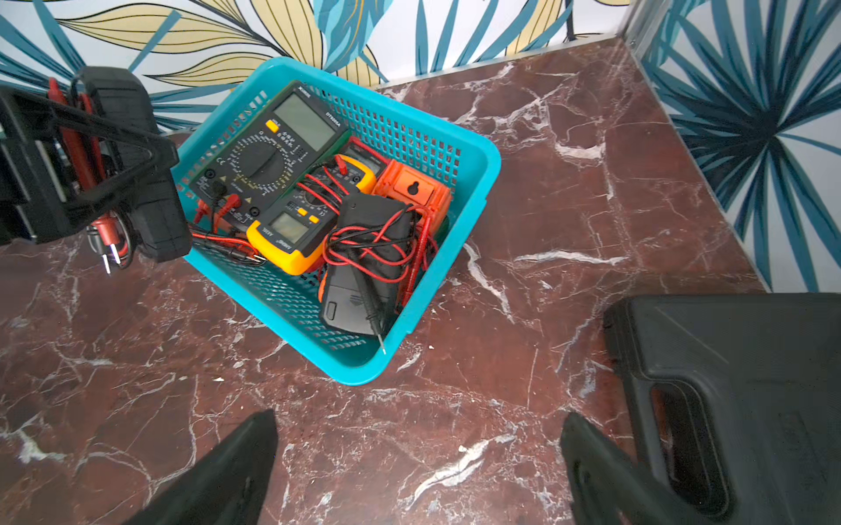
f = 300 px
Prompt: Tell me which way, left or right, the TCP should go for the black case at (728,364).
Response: right

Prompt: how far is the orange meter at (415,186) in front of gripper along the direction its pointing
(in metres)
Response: about 0.263 m

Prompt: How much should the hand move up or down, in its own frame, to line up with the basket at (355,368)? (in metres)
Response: down 0.101 m

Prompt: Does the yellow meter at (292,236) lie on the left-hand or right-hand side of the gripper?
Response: left

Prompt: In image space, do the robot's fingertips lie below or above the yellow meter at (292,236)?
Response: below

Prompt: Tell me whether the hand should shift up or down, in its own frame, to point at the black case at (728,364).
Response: down

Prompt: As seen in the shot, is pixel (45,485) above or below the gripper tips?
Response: below

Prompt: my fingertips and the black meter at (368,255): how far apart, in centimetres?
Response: about 17.8 cm

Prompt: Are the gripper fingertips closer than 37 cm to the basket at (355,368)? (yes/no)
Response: yes

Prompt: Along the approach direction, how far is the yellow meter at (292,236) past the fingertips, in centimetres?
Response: about 21.4 cm

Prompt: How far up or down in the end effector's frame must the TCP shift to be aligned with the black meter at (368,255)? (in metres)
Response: down 0.026 m

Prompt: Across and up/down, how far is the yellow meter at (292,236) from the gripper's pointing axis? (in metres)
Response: left 0.125 m, then down 0.027 m

